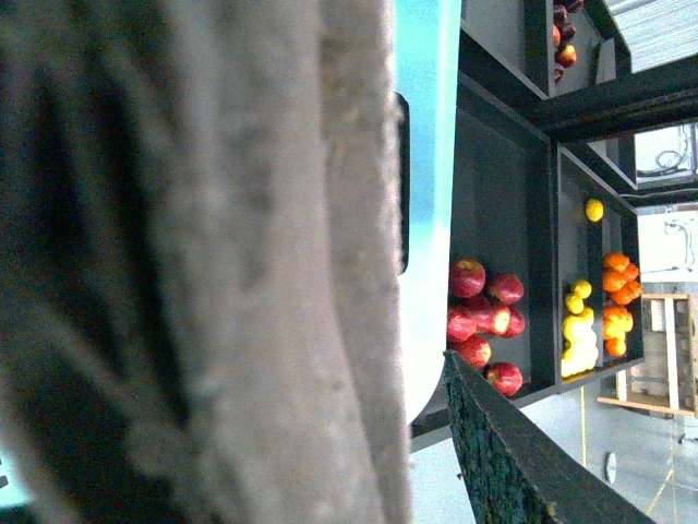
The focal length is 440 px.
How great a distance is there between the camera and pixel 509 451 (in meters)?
0.069

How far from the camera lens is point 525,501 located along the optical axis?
65 mm

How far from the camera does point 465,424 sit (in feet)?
0.284

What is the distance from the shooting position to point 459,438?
8.9cm

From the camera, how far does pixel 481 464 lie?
7.9 centimetres
